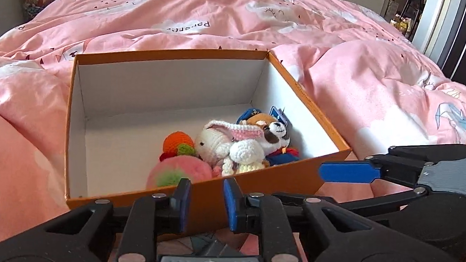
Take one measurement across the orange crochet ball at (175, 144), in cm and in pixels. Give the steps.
Real size ≈ 4.1 cm
Edge pixels: (162, 147), (194, 142)
Apparent size = √((194 - 162)² + (147 - 142)²) = 32 px
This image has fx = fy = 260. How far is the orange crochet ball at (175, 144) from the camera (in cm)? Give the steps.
Distance = focal length × real size / apparent size = 260 × 4.1 / 32 = 33.3 cm
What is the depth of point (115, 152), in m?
0.35
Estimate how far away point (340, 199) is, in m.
0.33
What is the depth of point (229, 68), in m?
0.40
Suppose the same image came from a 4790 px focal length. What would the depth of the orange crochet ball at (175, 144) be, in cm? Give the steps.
Distance = focal length × real size / apparent size = 4790 × 4.1 / 32 = 613.7 cm
